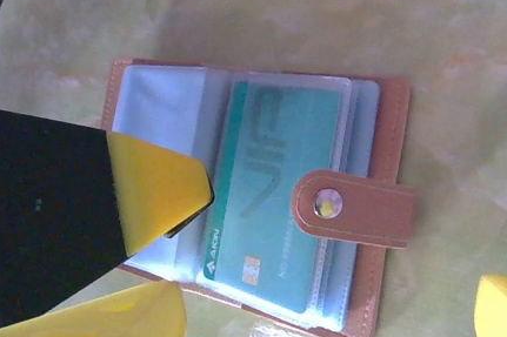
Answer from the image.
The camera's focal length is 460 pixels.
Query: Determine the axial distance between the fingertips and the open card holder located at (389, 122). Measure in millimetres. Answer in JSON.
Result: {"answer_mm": 92}
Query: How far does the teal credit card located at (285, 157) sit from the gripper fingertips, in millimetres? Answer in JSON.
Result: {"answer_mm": 98}
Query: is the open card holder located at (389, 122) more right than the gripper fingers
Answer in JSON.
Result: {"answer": true}
